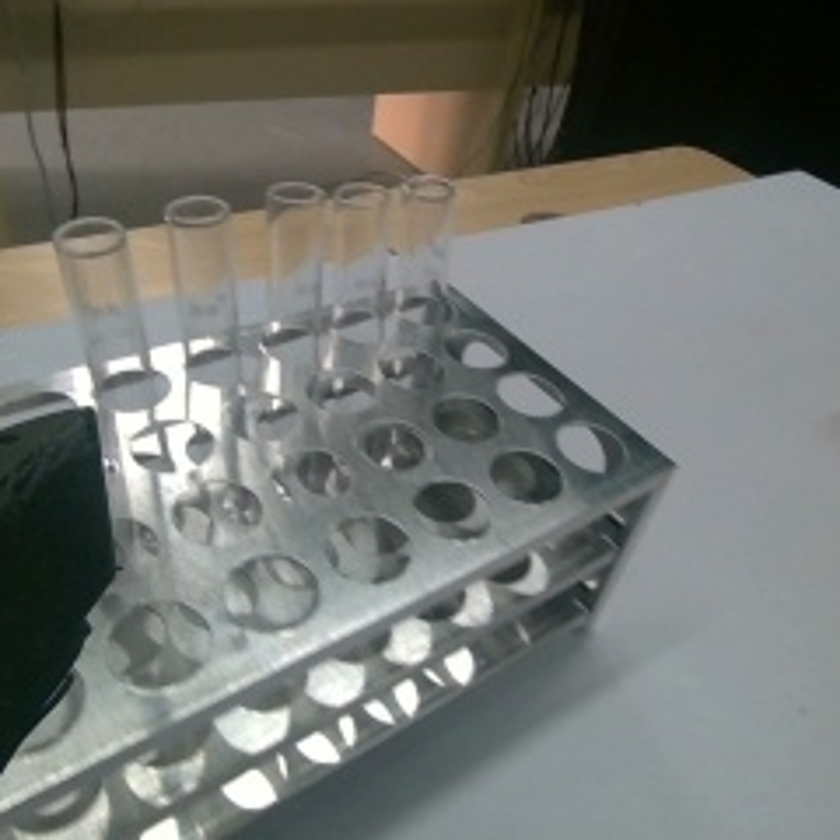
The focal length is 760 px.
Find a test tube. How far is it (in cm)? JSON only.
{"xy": [197, 215], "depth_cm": 17.7}
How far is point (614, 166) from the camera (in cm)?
61.2
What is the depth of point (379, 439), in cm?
18.8
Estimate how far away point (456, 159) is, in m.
2.01
